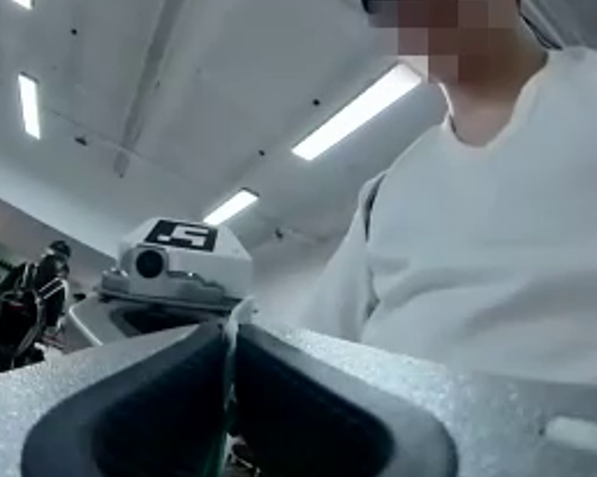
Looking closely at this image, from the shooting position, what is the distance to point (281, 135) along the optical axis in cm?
366.6

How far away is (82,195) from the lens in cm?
504.2

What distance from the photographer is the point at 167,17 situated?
2.394m

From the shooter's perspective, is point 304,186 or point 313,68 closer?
point 313,68

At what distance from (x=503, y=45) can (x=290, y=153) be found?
3626 millimetres

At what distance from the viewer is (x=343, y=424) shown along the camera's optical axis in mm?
76

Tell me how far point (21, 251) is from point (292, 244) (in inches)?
179.19

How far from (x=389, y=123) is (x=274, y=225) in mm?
2725

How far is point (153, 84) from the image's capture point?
3.136m

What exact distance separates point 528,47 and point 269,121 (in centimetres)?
331.4

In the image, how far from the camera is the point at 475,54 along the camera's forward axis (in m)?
0.385

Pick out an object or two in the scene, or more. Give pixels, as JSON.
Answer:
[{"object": "pouch", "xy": [211, 431]}]

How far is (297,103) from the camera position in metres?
3.200

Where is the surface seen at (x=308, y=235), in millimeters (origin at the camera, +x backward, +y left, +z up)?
(-5540, -165, 50)

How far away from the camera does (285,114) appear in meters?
3.364

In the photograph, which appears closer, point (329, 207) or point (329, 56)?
point (329, 56)

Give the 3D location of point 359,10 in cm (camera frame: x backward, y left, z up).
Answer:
(-225.1, -51.9, 164.4)

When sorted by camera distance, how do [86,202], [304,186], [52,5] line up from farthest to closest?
[86,202]
[304,186]
[52,5]
